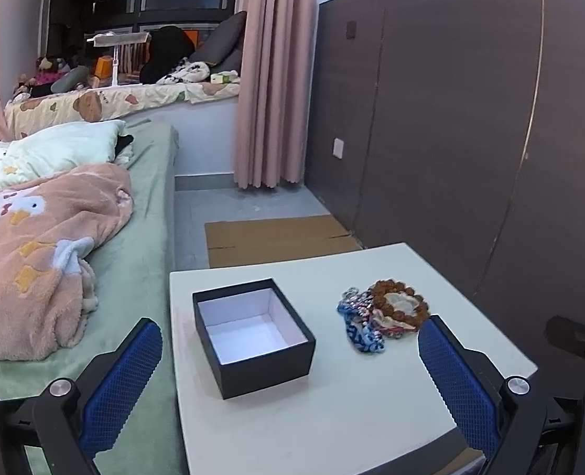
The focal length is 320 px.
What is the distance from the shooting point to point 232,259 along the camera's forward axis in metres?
1.33

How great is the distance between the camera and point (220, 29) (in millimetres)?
1826

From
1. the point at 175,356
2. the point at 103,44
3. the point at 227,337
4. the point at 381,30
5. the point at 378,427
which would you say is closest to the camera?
the point at 378,427

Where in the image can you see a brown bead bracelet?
(400, 304)

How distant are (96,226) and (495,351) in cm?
70.1

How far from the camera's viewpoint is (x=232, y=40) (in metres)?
1.77

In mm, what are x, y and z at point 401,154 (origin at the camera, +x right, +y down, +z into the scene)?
(413, -312, 1141)

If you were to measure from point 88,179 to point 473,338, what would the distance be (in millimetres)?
792

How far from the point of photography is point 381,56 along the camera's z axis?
3.795 ft

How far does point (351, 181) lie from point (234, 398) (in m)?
1.34

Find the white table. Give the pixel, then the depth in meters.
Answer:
(341, 422), 0.291 meters

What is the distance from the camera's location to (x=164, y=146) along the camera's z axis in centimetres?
117.4

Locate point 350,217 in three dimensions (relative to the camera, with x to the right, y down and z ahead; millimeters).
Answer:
(287, -100, 1580)

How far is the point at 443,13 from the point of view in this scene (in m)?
0.79

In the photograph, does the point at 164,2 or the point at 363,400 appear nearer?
the point at 363,400

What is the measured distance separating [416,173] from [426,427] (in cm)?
95.0

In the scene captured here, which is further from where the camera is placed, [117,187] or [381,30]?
[381,30]

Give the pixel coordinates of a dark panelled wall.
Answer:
(524, 129)

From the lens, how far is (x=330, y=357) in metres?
0.37

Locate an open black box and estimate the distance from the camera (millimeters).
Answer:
(253, 336), 388 millimeters

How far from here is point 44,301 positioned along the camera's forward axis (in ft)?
1.02
